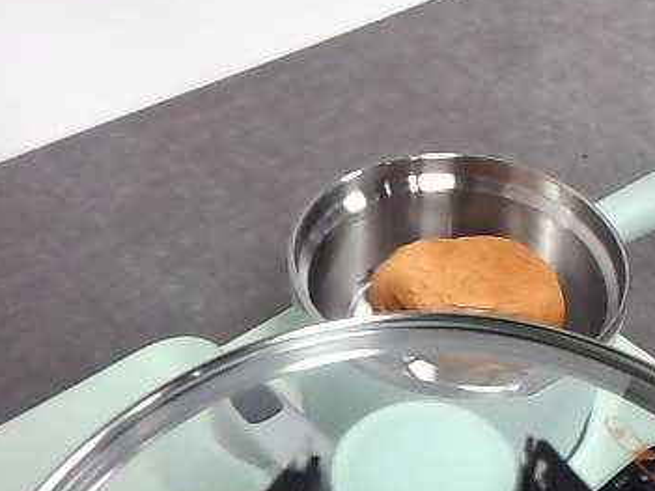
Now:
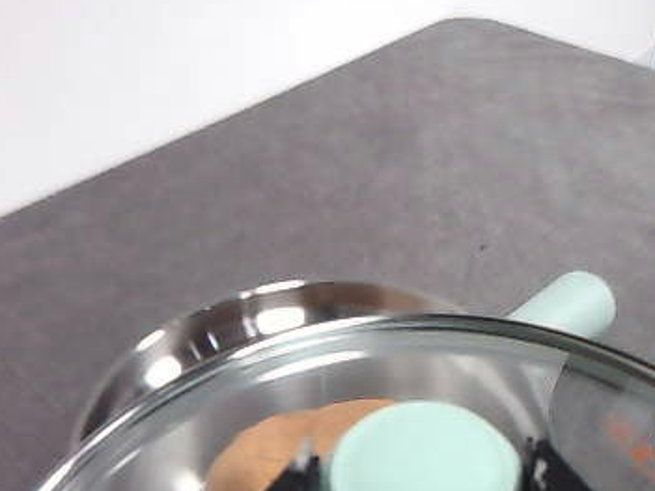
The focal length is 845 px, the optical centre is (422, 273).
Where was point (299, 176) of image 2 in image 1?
[430, 81]
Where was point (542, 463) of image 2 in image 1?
on the gripper
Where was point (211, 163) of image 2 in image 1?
[356, 63]
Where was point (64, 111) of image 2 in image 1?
[242, 7]
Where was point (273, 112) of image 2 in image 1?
[410, 23]
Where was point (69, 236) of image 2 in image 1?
[241, 114]
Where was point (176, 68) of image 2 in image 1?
out of view
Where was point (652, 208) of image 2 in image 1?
out of view
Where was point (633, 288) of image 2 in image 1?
out of view
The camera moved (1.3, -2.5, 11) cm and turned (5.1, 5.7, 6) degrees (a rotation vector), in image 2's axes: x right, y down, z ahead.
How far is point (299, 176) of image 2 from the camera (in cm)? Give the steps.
Same point in image 1: (430, 81)
Lens distortion: small
With the camera's turn undone = (430, 81) rotated by (-5.1, -5.7, -6) degrees = (330, 162)
Shift in x = 330 − 299 = 31 px
Pixels from centre = 330 − 422 = -92 px
Depth = (focal length × move right − pixels from centre × move ahead) ÷ shift = (845 × 1.3 − (-92) × 11) ÷ 31 = (1098.5 − (-1012)) ÷ 31 = 2110.5 ÷ 31 = 68.1 cm
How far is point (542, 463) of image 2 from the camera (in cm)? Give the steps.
Same point in image 1: it moves with the camera, so can't triangulate
Depth ≈ 11.2 cm
